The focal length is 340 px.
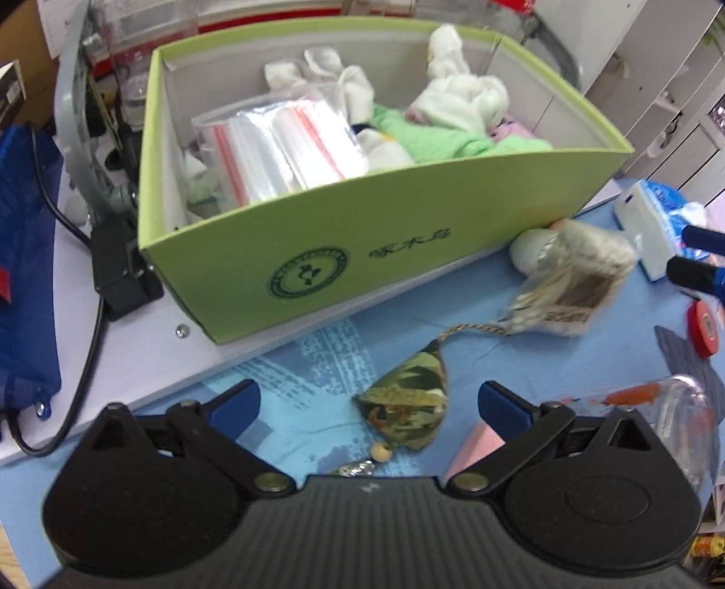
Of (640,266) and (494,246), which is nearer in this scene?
(494,246)

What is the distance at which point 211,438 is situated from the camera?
0.238 feet

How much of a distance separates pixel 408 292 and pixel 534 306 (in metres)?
0.078

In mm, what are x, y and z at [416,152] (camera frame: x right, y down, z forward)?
(25, -85, 179)

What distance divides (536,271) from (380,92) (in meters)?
0.184

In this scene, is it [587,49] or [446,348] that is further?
[587,49]

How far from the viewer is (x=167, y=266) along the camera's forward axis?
89 mm

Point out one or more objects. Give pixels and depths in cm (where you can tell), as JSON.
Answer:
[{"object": "clear bottle", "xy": [680, 407]}, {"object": "red tape roll", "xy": [702, 326]}, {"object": "green cardboard box", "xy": [362, 253], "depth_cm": 14.4}, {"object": "camouflage sachet", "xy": [408, 407], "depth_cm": 14.5}]

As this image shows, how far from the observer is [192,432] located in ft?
0.241

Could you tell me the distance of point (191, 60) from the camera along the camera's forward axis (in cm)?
14.5

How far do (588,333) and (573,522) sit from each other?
0.229 m

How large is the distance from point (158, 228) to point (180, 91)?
14.3cm

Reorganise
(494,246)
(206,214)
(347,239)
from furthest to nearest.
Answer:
(494,246)
(206,214)
(347,239)

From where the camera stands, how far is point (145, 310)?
156 millimetres

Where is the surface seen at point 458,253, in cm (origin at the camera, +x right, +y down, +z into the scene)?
(5.1, -2.9, 19.6)

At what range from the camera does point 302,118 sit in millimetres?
159

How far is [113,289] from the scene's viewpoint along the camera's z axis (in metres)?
0.133

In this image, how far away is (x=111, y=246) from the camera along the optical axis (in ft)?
0.443
